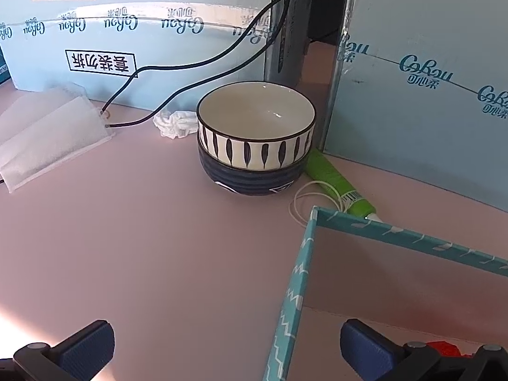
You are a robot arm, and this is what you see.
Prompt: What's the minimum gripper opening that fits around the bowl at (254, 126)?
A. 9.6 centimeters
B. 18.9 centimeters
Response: A. 9.6 centimeters

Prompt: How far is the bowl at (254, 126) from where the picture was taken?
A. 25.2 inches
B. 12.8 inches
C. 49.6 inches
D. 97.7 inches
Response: B. 12.8 inches

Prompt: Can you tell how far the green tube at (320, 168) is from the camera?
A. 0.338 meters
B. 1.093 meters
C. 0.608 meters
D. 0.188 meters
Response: A. 0.338 meters

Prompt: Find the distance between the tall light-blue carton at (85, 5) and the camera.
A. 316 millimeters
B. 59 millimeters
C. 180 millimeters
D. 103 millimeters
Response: A. 316 millimeters

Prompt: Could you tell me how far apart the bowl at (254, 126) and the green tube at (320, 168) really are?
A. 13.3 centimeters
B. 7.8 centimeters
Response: B. 7.8 centimeters

